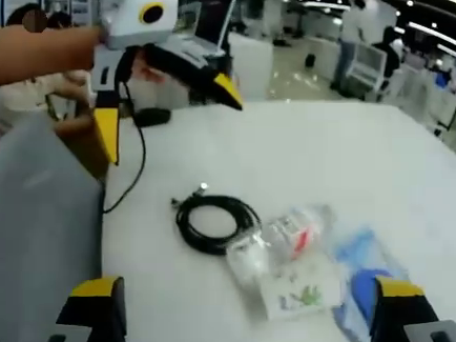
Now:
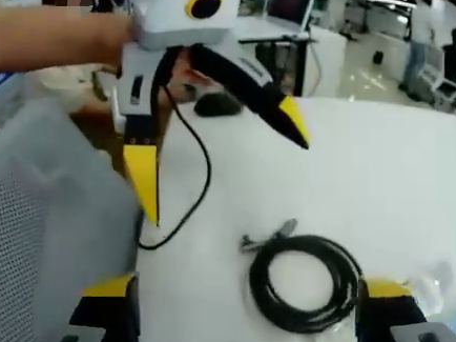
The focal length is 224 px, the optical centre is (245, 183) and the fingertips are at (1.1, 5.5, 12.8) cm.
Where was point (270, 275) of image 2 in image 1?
[190, 220]
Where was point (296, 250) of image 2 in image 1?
[208, 205]
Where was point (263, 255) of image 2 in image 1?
[184, 208]
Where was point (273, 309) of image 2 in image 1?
[195, 241]
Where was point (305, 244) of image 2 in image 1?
[214, 201]
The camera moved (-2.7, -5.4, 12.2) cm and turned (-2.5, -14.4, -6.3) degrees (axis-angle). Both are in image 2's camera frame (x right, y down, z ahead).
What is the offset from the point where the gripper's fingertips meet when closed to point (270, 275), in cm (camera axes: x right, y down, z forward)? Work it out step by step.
Same point in image 1: (190, 220)
Lens distortion: small
With the camera's turn undone = (190, 220) rotated by (2.5, 14.4, 6.3) degrees = (244, 206)
Disparity in y = 206 - 275 = -69 px
Pixels from centre = 206 - 183 = 23 px
Depth = (focal length * move down - pixels from centre * move ahead) / disparity = (224 * (-5.4) - 23 * 12.2) / (-69) = (-1209.6 - 280.6) / (-69) = -1490.2 / (-69) = 21.6 cm
Right of the camera ≈ 2.6 cm
Down from the camera ≈ 9.5 cm
Offset = (right, down, depth) - fingertips = (2.6, 9.5, 21.6) - (1.1, 5.5, 12.8) = (1.5, 4.0, 8.8) cm
Between the fingers? no
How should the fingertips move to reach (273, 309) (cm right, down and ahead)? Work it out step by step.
Same point in image 1: (195, 241)
Lens distortion: too large to triangulate
Depth by eye ≈ 17.0 cm
Right of the camera ≈ 2.5 cm
Down from the camera ≈ 11.0 cm
Offset = (right, down, depth) - fingertips = (2.5, 11.0, 17.0) - (1.1, 5.5, 12.8) = (1.4, 5.5, 4.2) cm
Between the fingers? no
